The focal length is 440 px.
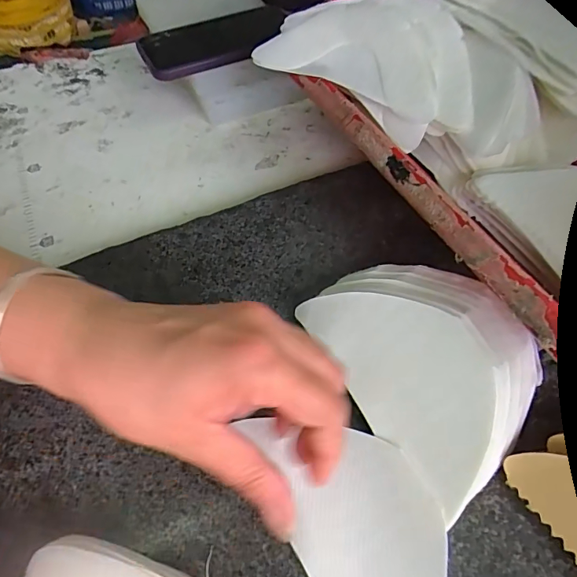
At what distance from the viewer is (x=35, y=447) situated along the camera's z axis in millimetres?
254

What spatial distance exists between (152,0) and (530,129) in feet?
1.480

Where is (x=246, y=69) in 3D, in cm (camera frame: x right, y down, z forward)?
(-4.2, -21.9, 44.0)

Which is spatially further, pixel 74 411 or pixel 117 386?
pixel 74 411

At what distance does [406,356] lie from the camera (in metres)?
0.258

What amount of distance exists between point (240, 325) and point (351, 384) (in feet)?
0.332

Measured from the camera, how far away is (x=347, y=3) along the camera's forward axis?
366mm

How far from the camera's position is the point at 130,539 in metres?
0.228

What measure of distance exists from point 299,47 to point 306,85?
0.035 meters

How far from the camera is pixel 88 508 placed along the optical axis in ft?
0.777

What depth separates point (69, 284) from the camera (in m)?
0.218

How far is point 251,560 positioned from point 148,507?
6.1 centimetres

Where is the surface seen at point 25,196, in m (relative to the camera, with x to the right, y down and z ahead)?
(-0.238, -0.084, 0.397)

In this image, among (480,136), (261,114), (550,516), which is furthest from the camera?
(261,114)

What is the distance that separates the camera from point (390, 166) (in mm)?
299

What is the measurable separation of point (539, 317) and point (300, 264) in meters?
0.162

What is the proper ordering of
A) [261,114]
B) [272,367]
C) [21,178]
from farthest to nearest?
1. [261,114]
2. [21,178]
3. [272,367]

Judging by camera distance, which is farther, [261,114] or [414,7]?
[261,114]

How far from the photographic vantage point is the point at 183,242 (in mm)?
342

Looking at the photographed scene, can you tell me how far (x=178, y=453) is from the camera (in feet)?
0.633

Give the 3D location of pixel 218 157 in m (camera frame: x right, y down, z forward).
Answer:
(-0.068, -0.129, 0.432)

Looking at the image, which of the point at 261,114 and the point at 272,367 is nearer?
the point at 272,367

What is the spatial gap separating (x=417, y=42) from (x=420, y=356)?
0.838ft
